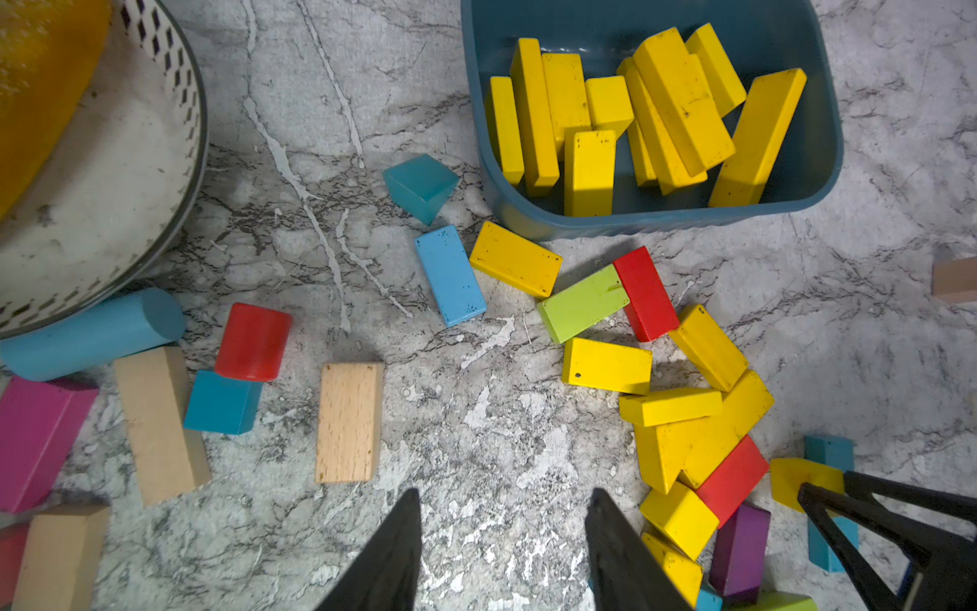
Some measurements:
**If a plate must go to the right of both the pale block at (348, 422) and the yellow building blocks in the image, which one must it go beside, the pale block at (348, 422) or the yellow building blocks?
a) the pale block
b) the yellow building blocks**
b)

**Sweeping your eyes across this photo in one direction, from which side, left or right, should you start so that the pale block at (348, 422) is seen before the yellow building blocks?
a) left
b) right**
a)

